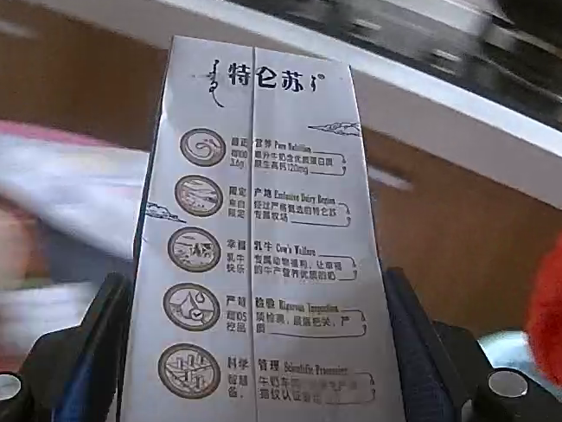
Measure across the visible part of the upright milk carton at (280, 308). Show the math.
Physical size ~ 5.2 cm
Endpoints: (137, 294), (389, 319)
Size in the image = sqrt((389 - 137)**2 + (319 - 294)**2) = 253 px
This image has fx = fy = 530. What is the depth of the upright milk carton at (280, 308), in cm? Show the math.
Distance = focal length * physical size / size in the image = 530 * 5.2 / 253 = 10.9 cm
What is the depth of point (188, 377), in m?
0.094
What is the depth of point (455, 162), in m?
0.486
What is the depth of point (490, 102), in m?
0.532
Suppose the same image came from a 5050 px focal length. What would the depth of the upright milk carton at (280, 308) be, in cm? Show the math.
Distance = focal length * physical size / size in the image = 5050 * 5.2 / 253 = 103.8 cm
